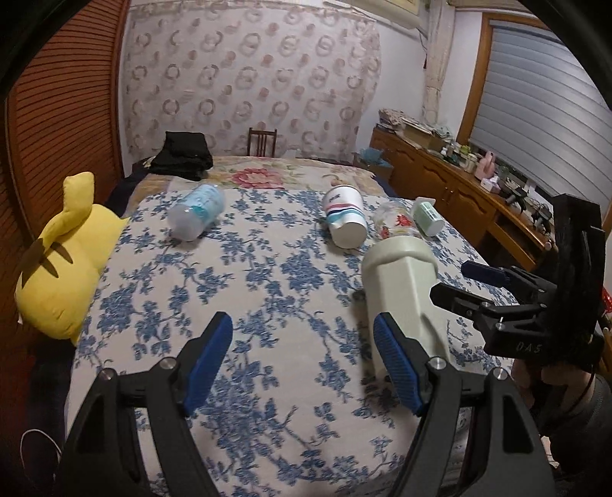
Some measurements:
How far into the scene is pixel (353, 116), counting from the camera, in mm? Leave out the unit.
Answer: 1884
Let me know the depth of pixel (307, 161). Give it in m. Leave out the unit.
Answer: 1.424
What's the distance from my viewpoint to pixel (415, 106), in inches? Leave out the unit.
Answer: 72.2
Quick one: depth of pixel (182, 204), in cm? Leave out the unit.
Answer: 26.8
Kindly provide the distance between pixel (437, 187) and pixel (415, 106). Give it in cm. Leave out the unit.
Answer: 111.6
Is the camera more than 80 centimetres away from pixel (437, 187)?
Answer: yep
